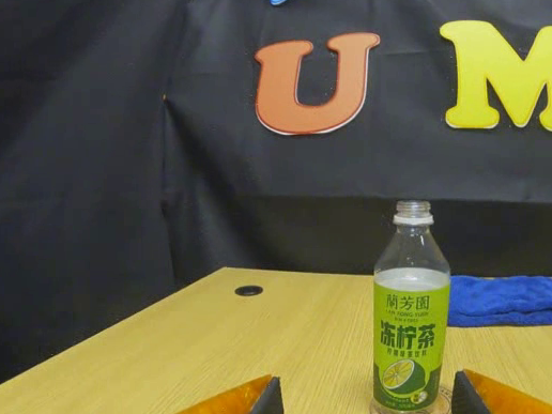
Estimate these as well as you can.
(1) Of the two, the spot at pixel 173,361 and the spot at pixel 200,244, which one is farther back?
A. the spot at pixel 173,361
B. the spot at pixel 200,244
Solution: B.
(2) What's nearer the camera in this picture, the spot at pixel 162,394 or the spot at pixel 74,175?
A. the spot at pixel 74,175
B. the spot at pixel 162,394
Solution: B.
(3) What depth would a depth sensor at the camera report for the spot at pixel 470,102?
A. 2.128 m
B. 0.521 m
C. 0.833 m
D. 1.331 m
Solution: B.
